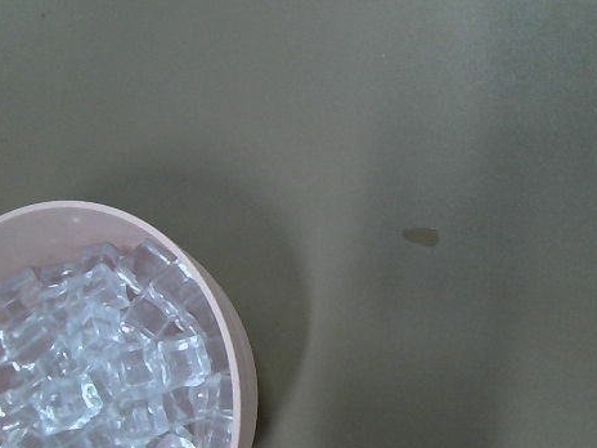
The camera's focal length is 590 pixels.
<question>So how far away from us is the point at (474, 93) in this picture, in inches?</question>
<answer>Roughly 13.7 in</answer>
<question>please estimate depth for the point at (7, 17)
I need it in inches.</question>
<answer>Roughly 18.5 in</answer>
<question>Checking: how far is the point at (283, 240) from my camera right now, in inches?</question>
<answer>Roughly 14.5 in</answer>
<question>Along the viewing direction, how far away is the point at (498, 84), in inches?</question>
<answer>Roughly 13.5 in</answer>
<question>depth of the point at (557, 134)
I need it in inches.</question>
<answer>Roughly 12.9 in</answer>
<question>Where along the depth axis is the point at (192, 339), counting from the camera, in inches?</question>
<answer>Roughly 12.4 in</answer>
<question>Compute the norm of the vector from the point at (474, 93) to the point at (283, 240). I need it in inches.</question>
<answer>Roughly 5.6 in</answer>
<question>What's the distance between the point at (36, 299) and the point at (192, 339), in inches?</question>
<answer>Roughly 3.9 in</answer>
